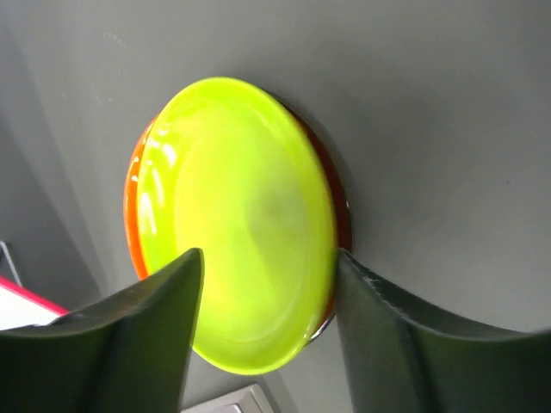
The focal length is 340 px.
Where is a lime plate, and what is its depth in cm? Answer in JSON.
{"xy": [249, 224], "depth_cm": 17.8}
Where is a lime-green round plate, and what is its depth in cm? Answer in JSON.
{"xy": [242, 197], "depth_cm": 17.9}
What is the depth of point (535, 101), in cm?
12.8
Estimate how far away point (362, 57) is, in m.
0.16
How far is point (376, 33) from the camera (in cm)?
15.5
